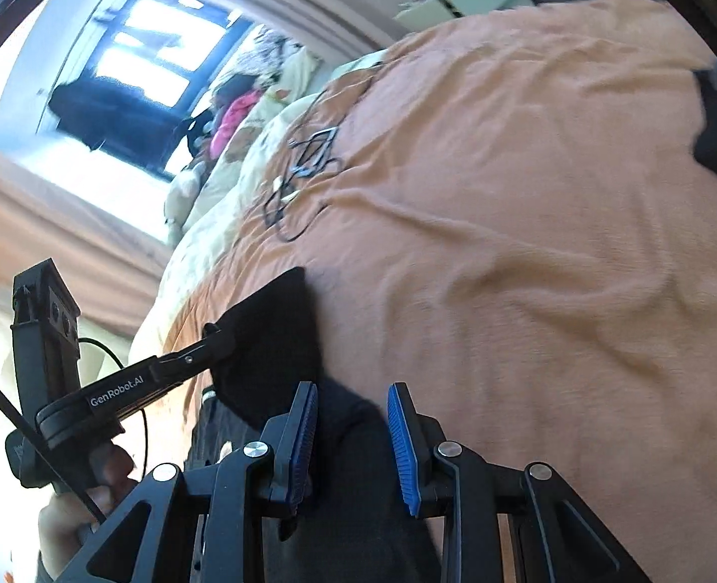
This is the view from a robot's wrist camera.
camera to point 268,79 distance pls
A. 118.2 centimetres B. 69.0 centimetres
A.
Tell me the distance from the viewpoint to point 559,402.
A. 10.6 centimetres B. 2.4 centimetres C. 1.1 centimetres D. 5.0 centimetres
A.
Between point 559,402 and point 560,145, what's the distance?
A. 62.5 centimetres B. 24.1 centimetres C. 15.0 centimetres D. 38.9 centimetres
C.
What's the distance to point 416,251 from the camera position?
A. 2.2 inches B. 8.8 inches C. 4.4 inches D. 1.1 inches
B.
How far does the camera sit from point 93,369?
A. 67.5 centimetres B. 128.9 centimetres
B.
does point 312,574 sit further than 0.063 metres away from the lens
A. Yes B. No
A.
